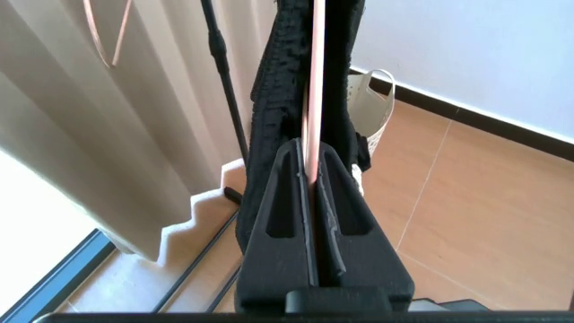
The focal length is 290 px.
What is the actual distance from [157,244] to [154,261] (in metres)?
0.063

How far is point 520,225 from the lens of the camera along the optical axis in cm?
110.1

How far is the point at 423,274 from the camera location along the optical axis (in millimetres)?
1031

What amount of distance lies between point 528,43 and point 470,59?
19.4cm

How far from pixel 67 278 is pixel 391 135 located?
147.9 cm

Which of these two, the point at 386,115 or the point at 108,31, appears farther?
the point at 386,115

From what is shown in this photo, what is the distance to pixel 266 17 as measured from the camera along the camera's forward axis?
3.540 ft

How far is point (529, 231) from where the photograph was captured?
1086mm

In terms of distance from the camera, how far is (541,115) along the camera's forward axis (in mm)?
1202

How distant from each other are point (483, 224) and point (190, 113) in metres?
1.167

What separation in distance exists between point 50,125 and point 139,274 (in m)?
0.681

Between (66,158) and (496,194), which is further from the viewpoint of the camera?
(496,194)

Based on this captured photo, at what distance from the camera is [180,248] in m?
1.172

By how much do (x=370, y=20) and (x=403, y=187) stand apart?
0.794 metres

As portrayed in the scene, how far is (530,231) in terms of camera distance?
1.084 m

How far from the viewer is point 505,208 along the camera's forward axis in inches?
45.11

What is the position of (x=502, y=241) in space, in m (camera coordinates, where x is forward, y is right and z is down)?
(1.072, 0.812, 0.295)

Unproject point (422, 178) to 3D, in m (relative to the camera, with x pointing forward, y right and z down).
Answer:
(1.261, 0.602, 0.068)

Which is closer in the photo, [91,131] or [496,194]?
[91,131]

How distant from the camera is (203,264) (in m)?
1.122

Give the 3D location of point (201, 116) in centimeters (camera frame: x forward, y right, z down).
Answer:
(109.3, -30.9, -17.3)
